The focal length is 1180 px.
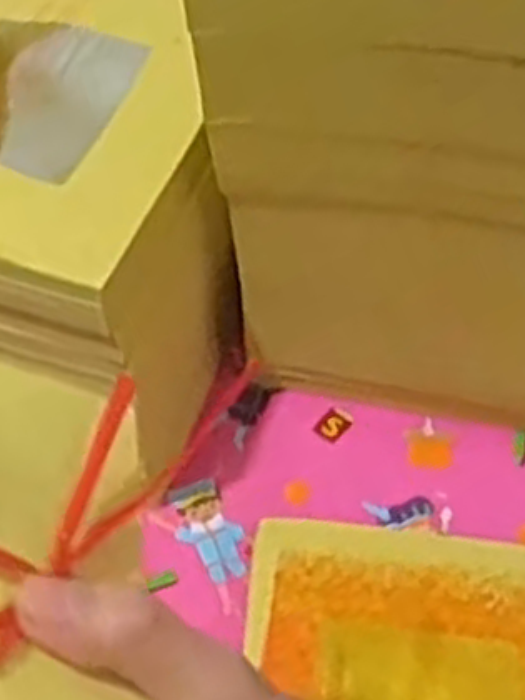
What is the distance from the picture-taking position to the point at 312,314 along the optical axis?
0.598 metres

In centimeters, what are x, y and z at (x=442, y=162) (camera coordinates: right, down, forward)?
(7.7, -8.0, 50.5)

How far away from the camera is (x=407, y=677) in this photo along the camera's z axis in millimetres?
525

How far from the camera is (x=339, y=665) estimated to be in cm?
52.6

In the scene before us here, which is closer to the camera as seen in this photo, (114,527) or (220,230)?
(114,527)

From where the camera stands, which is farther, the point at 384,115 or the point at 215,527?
the point at 215,527

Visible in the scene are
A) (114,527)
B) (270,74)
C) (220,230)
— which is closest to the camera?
(114,527)

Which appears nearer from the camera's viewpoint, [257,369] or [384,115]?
[384,115]

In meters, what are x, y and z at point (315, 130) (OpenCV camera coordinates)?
(0.023, -0.094, 0.506)

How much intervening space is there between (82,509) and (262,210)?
0.851 feet

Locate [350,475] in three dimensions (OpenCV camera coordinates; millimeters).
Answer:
(46, 66, 628)

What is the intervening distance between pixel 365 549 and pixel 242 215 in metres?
0.168

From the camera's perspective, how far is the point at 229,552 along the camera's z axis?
59.6cm

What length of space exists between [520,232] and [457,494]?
15.7 centimetres

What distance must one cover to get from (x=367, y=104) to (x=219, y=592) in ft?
0.813

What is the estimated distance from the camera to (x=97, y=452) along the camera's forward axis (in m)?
0.323

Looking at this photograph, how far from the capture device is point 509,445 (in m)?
0.639

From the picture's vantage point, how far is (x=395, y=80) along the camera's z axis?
0.481m

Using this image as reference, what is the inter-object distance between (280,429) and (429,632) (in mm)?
149

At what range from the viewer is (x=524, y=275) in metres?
0.564

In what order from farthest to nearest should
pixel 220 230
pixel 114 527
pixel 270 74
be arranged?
pixel 220 230 → pixel 270 74 → pixel 114 527

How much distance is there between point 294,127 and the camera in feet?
1.661

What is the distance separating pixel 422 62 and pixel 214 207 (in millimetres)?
145
